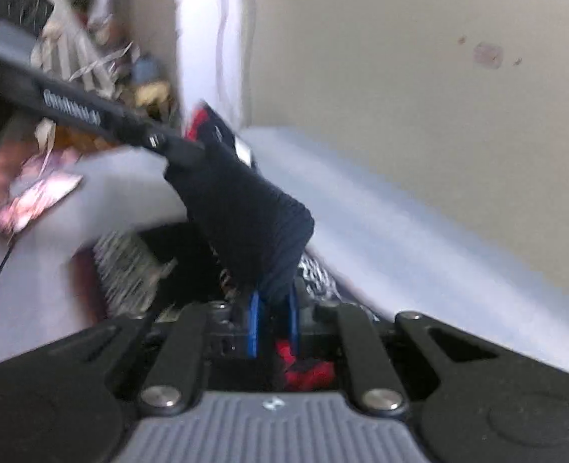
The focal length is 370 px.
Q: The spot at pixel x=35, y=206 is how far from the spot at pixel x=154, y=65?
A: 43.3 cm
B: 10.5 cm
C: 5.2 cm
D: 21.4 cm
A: A: 43.3 cm
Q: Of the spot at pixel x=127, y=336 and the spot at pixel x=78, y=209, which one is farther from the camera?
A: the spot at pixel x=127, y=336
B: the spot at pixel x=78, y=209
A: B: the spot at pixel x=78, y=209
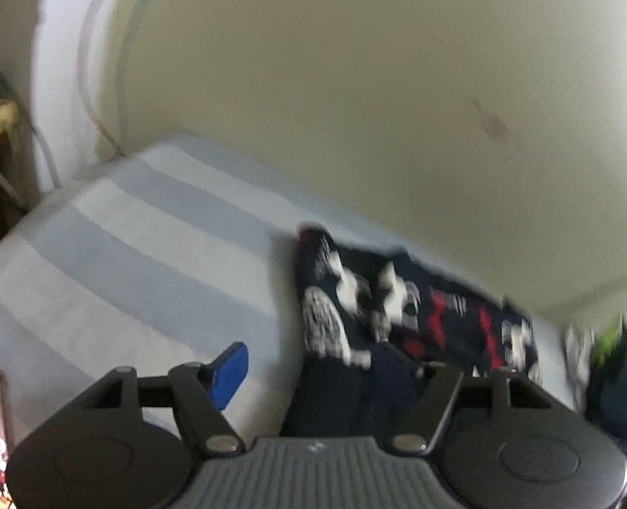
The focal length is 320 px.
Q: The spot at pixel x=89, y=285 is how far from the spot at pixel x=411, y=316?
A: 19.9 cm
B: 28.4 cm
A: B: 28.4 cm
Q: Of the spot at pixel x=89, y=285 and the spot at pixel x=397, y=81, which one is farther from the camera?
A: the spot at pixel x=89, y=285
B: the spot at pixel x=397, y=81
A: B: the spot at pixel x=397, y=81
